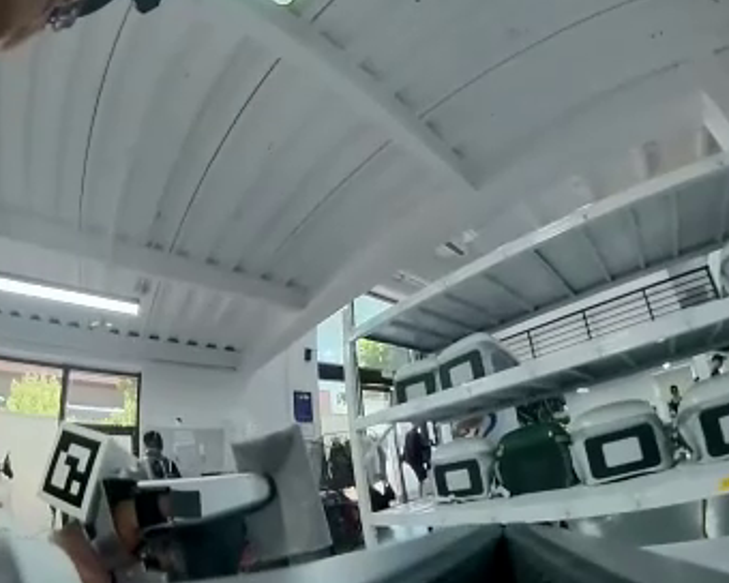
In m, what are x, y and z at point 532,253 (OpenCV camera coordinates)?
(0.596, -0.160, 1.087)

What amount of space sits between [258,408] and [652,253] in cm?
465.0

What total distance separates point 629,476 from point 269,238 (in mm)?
2783

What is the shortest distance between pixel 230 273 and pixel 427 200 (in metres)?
1.81

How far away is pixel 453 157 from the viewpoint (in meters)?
1.93

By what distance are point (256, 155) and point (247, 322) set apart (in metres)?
2.39

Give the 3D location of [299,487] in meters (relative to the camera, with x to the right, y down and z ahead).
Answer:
(-0.062, 0.149, 0.241)

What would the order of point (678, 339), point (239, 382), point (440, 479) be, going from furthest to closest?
point (239, 382) > point (440, 479) > point (678, 339)

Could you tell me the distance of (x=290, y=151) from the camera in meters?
2.04

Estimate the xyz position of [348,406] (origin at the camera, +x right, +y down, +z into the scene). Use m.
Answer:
(-0.095, 0.519, 1.493)

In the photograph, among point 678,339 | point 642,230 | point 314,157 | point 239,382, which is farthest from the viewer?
point 239,382

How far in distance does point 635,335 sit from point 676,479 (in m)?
0.41

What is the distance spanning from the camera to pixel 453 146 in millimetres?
1946

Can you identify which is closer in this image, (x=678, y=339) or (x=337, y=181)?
(x=678, y=339)

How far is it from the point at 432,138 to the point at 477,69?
1.448ft

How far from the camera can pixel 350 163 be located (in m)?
2.13

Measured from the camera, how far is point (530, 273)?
1214 millimetres

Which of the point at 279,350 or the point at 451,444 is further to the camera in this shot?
the point at 279,350

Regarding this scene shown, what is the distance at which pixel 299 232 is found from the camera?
2709mm

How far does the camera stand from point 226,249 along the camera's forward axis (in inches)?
111.31

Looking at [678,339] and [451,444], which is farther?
[451,444]

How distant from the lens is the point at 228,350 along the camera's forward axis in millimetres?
4637

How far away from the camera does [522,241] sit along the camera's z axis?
100.6 centimetres
